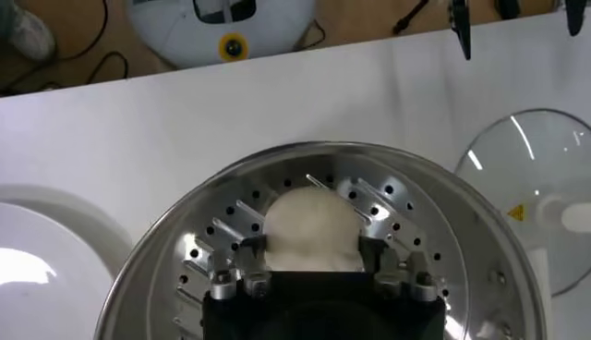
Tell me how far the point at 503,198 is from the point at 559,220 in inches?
2.67

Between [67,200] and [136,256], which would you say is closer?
[136,256]

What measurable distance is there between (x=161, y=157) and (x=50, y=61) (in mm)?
984

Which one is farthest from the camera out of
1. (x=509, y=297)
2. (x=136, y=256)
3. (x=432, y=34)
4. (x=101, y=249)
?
(x=432, y=34)

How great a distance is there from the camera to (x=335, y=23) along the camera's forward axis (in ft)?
3.653

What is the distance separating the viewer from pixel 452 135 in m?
0.432

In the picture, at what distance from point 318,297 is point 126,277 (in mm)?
120

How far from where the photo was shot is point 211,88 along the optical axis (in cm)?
38.2

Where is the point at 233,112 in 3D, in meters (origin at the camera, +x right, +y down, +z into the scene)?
(-0.084, -0.076, 0.387)

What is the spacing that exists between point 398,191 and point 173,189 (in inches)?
10.78

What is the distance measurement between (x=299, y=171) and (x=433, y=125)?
266mm

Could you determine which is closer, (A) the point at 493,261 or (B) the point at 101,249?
(A) the point at 493,261

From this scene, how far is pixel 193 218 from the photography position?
0.794ft

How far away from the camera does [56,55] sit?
101.3cm

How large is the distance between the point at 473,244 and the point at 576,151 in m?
0.360

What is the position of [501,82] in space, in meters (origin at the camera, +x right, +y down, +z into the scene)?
(0.296, -0.129, 0.437)

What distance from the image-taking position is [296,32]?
892mm

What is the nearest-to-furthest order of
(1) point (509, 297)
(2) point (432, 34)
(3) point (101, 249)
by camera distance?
(1) point (509, 297) → (3) point (101, 249) → (2) point (432, 34)

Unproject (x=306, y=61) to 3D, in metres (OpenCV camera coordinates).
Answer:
(0.009, -0.144, 0.397)

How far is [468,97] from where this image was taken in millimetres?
432

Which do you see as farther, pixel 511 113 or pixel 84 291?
pixel 511 113

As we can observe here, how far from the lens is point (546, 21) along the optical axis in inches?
17.45

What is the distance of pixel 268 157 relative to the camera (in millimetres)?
190
